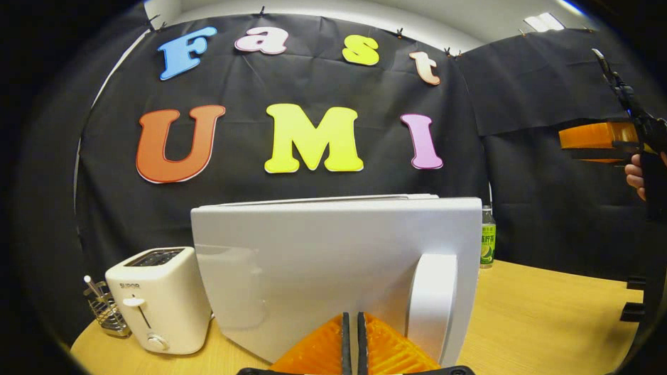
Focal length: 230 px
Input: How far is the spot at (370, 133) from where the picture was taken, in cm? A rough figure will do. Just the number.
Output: 83
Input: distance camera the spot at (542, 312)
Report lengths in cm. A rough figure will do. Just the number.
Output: 21
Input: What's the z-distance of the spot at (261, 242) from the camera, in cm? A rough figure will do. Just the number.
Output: 17
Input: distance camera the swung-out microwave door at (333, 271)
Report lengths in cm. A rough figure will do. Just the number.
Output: 14
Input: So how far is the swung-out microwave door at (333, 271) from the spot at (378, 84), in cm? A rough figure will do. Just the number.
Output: 96
